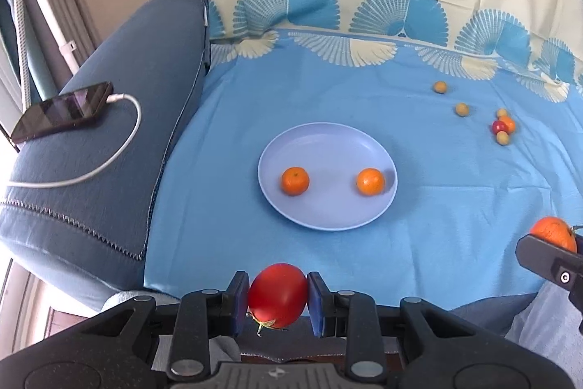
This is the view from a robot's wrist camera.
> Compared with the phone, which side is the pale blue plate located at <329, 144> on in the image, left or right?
right
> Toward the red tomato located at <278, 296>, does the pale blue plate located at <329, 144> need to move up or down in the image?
down
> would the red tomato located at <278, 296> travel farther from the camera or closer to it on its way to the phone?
farther
